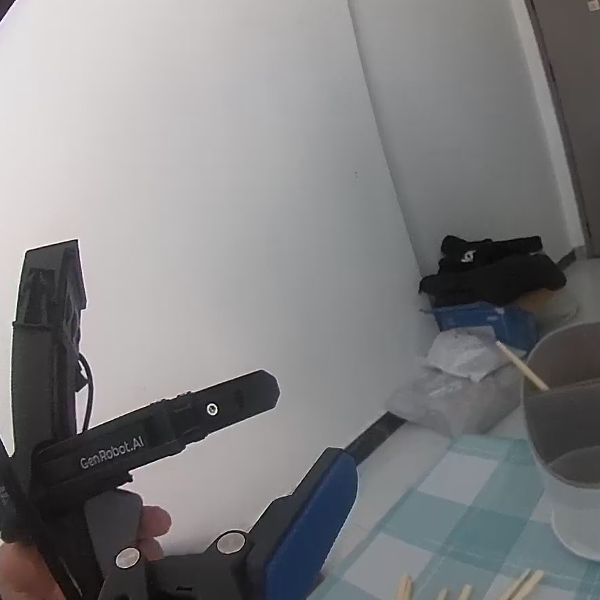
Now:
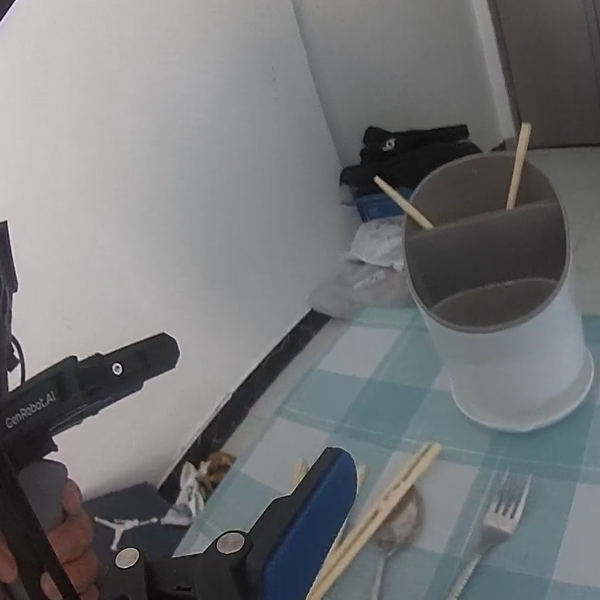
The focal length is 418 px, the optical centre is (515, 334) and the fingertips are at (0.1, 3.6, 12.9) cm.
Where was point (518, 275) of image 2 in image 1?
out of view
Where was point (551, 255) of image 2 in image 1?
out of view
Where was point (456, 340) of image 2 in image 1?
[566, 490]
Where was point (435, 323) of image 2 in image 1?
[548, 475]
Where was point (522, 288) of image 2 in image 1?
out of view
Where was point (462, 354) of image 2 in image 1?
[569, 500]
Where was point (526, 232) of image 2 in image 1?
out of view
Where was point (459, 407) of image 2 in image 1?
[559, 539]
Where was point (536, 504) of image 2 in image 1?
out of view
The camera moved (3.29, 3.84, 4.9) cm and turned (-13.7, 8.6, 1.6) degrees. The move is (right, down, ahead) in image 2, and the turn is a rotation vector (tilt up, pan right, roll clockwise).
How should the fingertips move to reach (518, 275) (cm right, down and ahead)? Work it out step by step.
Match in image 1: out of view, so can't triangulate
Depth ≈ 29.4 cm
Right of the camera = (x - centre x) · depth / focal length = (518 - 515) · 29.4 / 418 = 0.2 cm
Down from the camera = (y - centre y) · depth / focal length = (275 - 334) · 29.4 / 418 = -4.1 cm
Offset = (right, down, depth) - fingertips = (0.2, -4.1, 29.4) - (0.1, 3.6, 12.9) = (0.1, -7.7, 16.5) cm
Is that point where the fingertips would close? no
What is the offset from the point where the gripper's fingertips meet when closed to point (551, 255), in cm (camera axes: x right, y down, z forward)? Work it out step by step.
Match in image 1: out of view, so can't triangulate
Depth ≈ 28.3 cm
Right of the camera ≈ 2.5 cm
Down from the camera ≈ -5.5 cm
Offset = (right, down, depth) - fingertips = (2.5, -5.5, 28.3) - (0.1, 3.6, 12.9) = (2.4, -9.1, 15.4) cm
Is that point where the fingertips would close? no
